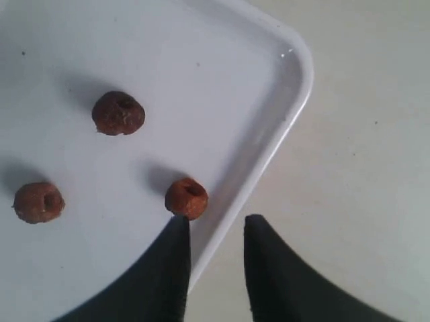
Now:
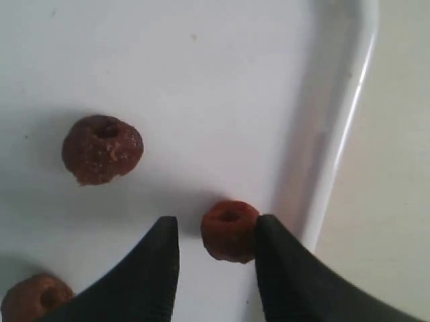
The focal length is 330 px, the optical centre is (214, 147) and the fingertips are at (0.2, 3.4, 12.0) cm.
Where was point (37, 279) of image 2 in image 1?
[45, 185]
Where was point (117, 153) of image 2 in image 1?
[127, 119]
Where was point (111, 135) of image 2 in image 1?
[127, 107]
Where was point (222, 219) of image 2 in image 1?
[187, 190]
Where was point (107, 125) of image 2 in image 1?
[127, 100]
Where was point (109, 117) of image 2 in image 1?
[129, 96]
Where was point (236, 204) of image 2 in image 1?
[196, 184]
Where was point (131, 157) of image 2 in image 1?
[134, 125]
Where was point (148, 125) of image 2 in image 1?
[152, 109]
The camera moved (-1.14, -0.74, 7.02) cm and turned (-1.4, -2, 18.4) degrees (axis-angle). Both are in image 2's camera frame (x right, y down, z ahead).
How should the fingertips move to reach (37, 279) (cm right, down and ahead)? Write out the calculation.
Same point in image 1: (45, 185)
Lens distortion: small
With the camera's turn undone = (45, 185) rotated by (1.4, 2, -18.4) degrees = (79, 225)
Disparity in y = 225 - 279 = -54 px
Pixels from centre = 225 - 147 = 78 px
Depth = (focal length * move down - pixels from centre * move ahead) / disparity = (330 * (-0.74) - 78 * 7.02) / (-54) = (-244.2 - 547.56) / (-54) = -791.76 / (-54) = 14.7 cm
Right of the camera = (x - centre x) * depth / focal length = (37 - 214) * 14.7 / 330 = -7.9 cm
Down from the camera = (y - centre y) * depth / focal length = (279 - 147) * 14.7 / 330 = 5.9 cm
From the fingertips = (right, down, depth) - fingertips = (-7.9, 5.9, 14.7) - (0.2, 3.4, 12.0) = (-8.1, 2.5, 2.7) cm
If I closed now, would that point be between the fingertips? no
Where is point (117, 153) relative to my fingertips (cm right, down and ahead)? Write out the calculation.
Same point in image 1: (127, 119)
Lens distortion: small
With the camera's turn undone = (127, 119) rotated by (1.4, 2, -18.4) degrees = (133, 138)
Disparity in x = 133 - 117 = 16 px
Pixels from centre = 133 - 214 = -81 px
Depth = (focal length * move right - pixels from centre * move ahead) / disparity = (330 * (-1.14) - (-81) * 7.02) / 16 = (-376.2 - (-568.62)) / 16 = 192.42 / 16 = 12.0 cm
Right of the camera = (x - centre x) * depth / focal length = (117 - 214) * 12.0 / 330 = -3.5 cm
Down from the camera = (y - centre y) * depth / focal length = (153 - 147) * 12.0 / 330 = 0.2 cm
From the fingertips = (right, down, depth) - fingertips = (-3.5, 0.2, 12.0) - (0.2, 3.4, 12.0) = (-3.7, -3.2, 0.0) cm
If I closed now, would that point be between the fingertips? no
